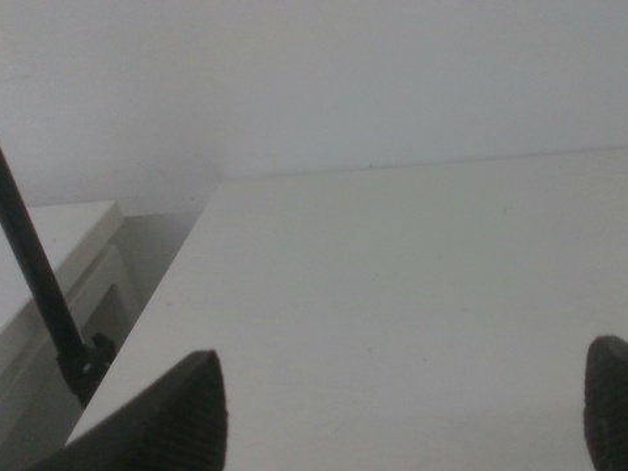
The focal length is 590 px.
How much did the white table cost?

can't tell from the photo

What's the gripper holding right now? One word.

nothing

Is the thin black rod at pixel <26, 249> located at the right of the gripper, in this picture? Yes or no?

No

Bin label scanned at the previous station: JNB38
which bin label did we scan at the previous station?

JNB38

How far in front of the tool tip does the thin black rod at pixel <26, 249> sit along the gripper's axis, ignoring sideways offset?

11.4 in

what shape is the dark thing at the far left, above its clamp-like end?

long and straight, like a rod

